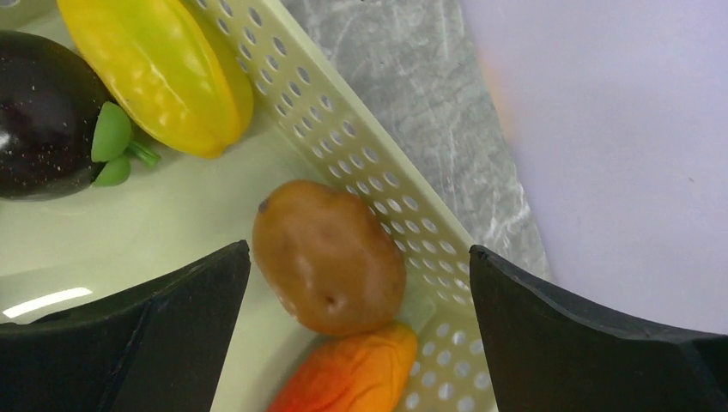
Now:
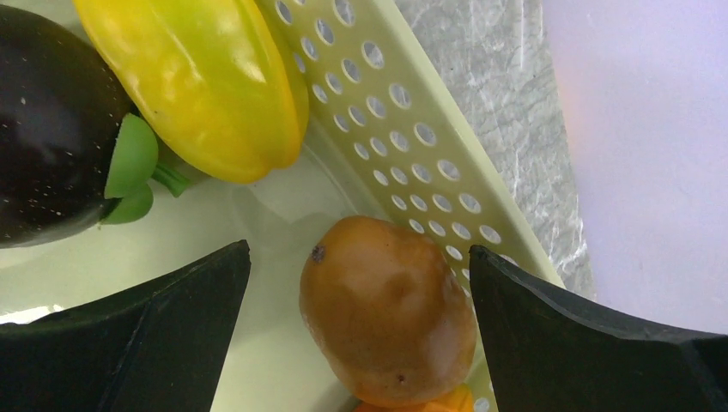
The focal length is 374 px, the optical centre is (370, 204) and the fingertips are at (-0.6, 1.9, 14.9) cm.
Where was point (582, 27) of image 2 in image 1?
[494, 20]
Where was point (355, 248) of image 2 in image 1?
[298, 206]
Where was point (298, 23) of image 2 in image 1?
[233, 32]
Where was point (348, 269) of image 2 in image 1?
[293, 223]
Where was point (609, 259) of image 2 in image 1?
[551, 218]
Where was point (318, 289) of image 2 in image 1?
[267, 237]
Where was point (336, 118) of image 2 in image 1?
[275, 101]
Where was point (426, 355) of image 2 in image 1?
[357, 286]
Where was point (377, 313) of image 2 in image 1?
[318, 257]
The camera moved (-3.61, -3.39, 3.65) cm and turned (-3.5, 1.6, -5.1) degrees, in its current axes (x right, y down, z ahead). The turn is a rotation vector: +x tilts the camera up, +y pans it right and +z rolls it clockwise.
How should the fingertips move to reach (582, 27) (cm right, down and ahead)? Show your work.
In image 1: (494, 20)
Lens distortion: small
With the camera's turn undone = (494, 20) rotated by (3.5, -1.6, 5.1) degrees = (503, 4)
Parallax in x = 503 − 582 = -79 px
Pixels from centre = 503 − 370 = 133 px
Depth = (focal length × move right − pixels from centre × move ahead) ÷ parallax = (374 × (-3.61) − 133 × 3.65) ÷ (-79) = (-1350.14 − 485.45) ÷ (-79) = -1835.59 ÷ (-79) = 23.2 cm
Right of the camera ≈ 13.3 cm
Down from the camera ≈ -11.2 cm
Offset = (right, down, depth) − fingertips = (13.3, -11.2, 23.2) − (-0.6, 1.9, 14.9) = (13.9, -13.1, 8.3) cm
Between the fingers? no
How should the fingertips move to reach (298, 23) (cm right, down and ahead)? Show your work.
In image 1: (233, 32)
Lens distortion: small
With the camera's turn undone = (233, 32) rotated by (3.5, -1.6, 5.1) degrees = (234, -11)
Parallax in x = 234 − 298 = -64 px
Pixels from centre = 234 − 370 = -136 px
Depth = (focal length × move right − pixels from centre × move ahead) ÷ parallax = (374 × (-3.61) − (-136) × 3.65) ÷ (-64) = (-1350.14 − (-496.4)) ÷ (-64) = -853.74 ÷ (-64) = 13.3 cm
Right of the camera = (x − centre x) × depth ÷ focal length = (298 − 370) × 13.3 ÷ 374 = -2.6 cm
Down from the camera = (y − centre y) × depth ÷ focal length = (23 − 204) × 13.3 ÷ 374 = -6.4 cm
Offset = (right, down, depth) − fingertips = (-2.6, -6.4, 13.3) − (-0.6, 1.9, 14.9) = (-2.0, -8.3, -1.6) cm
Between the fingers? no
